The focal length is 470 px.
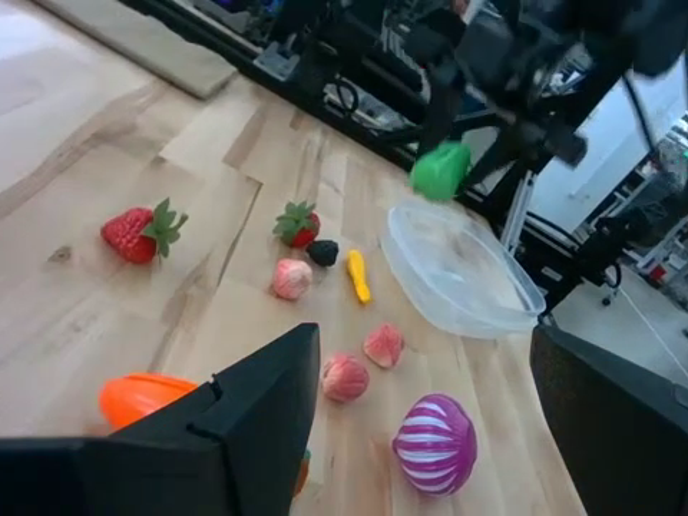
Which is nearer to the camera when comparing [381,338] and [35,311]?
[35,311]

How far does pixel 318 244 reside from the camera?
1.308 ft

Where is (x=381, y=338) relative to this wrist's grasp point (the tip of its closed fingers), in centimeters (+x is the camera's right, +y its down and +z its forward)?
(0.9, 4.0, 23.6)

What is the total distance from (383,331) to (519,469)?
146 millimetres

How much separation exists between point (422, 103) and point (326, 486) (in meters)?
0.863

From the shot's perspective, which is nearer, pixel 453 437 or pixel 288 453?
pixel 288 453

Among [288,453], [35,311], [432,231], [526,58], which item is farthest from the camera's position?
[432,231]

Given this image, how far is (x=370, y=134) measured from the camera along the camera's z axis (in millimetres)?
710

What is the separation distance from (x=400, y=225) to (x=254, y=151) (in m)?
0.173

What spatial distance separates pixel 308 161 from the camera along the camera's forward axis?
0.560 metres

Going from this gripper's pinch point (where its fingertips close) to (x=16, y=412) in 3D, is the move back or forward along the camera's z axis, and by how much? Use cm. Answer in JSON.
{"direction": "forward", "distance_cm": 9.7}

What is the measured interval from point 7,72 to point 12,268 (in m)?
0.197

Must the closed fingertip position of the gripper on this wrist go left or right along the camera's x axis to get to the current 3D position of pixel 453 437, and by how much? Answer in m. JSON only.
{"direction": "right", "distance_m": 0.043}

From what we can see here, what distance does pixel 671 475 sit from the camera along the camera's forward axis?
5.8 cm

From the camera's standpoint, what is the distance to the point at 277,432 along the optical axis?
0.076 m

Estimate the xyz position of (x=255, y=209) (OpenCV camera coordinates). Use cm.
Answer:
(-7.5, -4.1, 40.8)

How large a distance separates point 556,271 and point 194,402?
2.877 feet

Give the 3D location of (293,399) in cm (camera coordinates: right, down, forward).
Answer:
(-0.9, 2.5, 8.3)

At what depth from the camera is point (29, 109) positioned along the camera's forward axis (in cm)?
34.3

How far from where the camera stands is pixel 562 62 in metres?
0.332

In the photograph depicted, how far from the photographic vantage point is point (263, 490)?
71mm

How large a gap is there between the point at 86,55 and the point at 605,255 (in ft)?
2.718

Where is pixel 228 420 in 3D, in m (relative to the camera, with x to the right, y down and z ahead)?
(-0.015, 0.022, 0.063)

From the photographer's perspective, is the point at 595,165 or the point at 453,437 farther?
the point at 595,165

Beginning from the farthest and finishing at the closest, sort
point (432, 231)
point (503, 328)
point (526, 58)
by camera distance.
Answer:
point (432, 231) → point (503, 328) → point (526, 58)

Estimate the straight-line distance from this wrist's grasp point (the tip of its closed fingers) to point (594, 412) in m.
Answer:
0.040

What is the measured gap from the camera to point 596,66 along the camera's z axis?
2.146 feet
